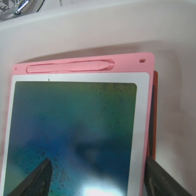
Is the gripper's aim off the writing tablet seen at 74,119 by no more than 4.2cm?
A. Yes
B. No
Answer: A.
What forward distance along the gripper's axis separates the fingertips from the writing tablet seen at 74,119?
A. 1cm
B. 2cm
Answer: B.
